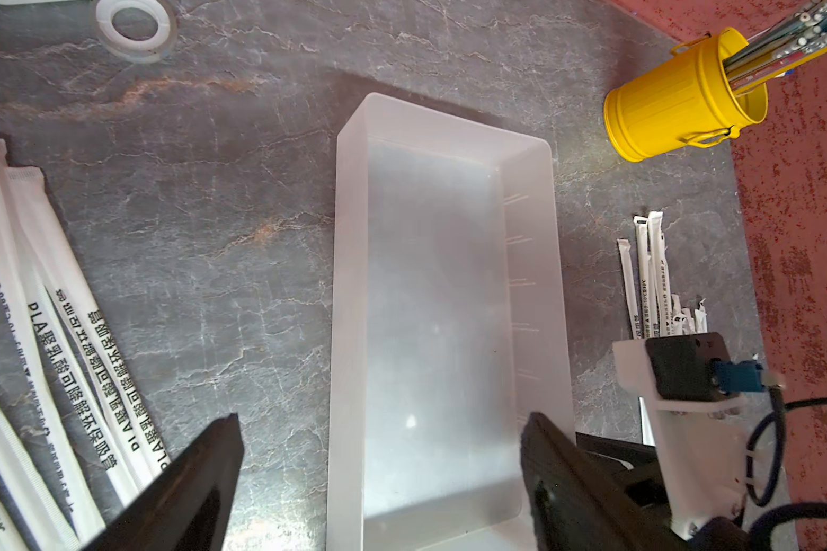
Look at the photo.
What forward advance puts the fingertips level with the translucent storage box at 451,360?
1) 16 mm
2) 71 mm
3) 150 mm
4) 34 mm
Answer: 3
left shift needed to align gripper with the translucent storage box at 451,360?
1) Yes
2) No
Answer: 2
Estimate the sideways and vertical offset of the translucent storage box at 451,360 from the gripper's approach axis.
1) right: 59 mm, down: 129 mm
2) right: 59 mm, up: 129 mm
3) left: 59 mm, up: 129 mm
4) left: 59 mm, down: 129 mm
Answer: 1
